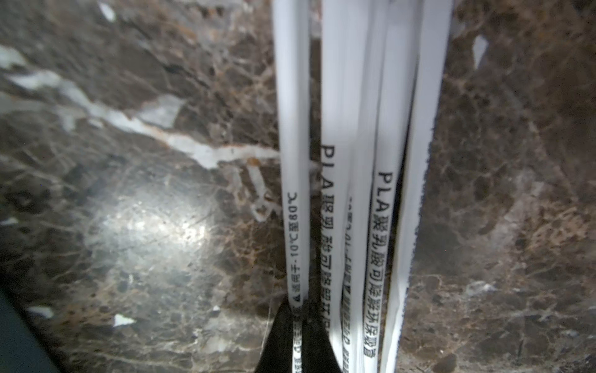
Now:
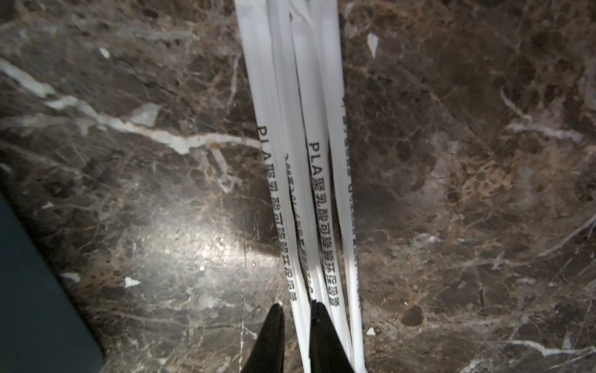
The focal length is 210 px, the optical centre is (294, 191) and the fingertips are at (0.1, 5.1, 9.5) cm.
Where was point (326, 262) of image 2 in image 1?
[370, 311]
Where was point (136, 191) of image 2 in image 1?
[139, 212]
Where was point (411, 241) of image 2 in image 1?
[464, 289]
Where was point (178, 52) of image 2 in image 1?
[219, 26]
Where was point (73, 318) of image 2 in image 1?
[42, 359]
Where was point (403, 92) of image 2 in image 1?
[499, 118]
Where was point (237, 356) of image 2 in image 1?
out of view
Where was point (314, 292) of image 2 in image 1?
[351, 343]
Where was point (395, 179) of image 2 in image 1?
[463, 220]
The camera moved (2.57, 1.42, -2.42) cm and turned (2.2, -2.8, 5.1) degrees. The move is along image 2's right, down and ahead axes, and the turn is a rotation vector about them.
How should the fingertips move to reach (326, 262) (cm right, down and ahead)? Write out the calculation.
Match in image 1: (370, 311)
Lens distortion: small
Without the rotation = (370, 311) rotated by (-2.2, 2.8, -5.1) degrees = (395, 316)
Shift in x = 395 - 326 = 69 px
Pixels from centre = 395 - 294 = 101 px
Depth = (focal length × move right - pixels from centre × move ahead) / shift = (210 × 2.57 - 101 × (-2.42)) / 69 = (539.7 - (-244.42)) / 69 = 784.12 / 69 = 11.4 cm
Right of the camera ≈ 1.7 cm
Down from the camera ≈ 3.6 cm
Offset = (right, down, depth) - fingertips = (1.7, 3.6, 11.4) - (0.1, 5.1, 9.5) = (1.6, -1.5, 1.9) cm
Would the fingertips close on that exact spot? no
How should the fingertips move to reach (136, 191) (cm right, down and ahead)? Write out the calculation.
Match in image 1: (139, 212)
Lens distortion: small
Without the rotation = (139, 212) rotated by (-2.2, 2.8, -5.1) degrees = (156, 232)
Shift in y = 232 - 191 = 41 px
Pixels from centre = 232 - 191 = 41 px
Depth = (focal length × move down - pixels from centre × move ahead) / shift = (210 × 1.42 - 41 × (-2.42)) / 41 = (298.2 - (-99.22)) / 41 = 397.42 / 41 = 9.7 cm
Right of the camera = (x - centre x) × depth / focal length = (136 - 294) × 9.7 / 210 = -7.3 cm
Down from the camera = (y - centre y) × depth / focal length = (191 - 191) × 9.7 / 210 = 0.0 cm
Offset = (right, down, depth) - fingertips = (-7.3, 0.0, 9.7) - (0.1, 5.1, 9.5) = (-7.4, -5.1, 0.2) cm
Would the fingertips close on that exact spot? no
